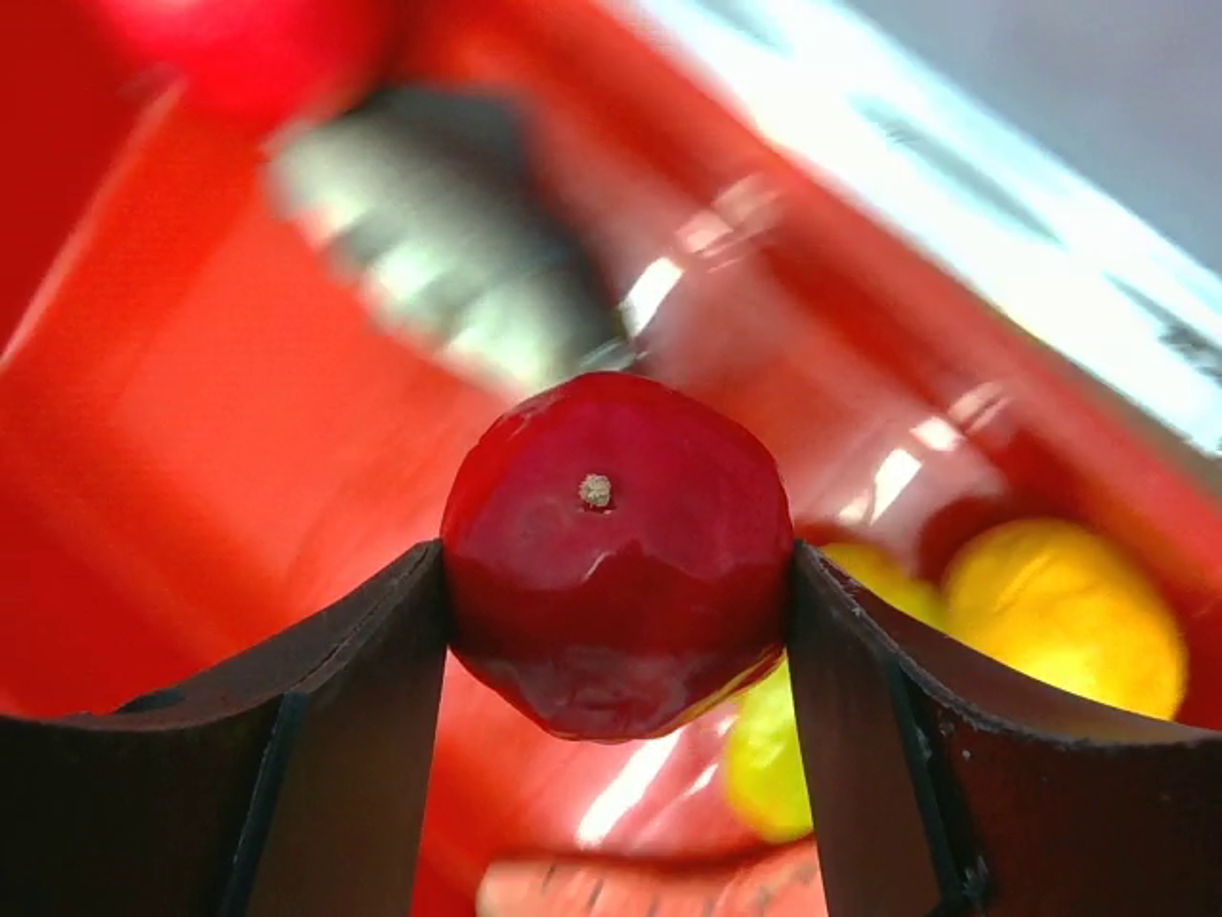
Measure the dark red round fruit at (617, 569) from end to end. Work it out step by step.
True size ~ 6.7 cm
Opposite edges: (617, 371), (617, 742)
Size in the image = 742 - 371 = 371 px
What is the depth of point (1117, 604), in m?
0.20
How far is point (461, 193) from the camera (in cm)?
23.0
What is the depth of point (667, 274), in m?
0.26
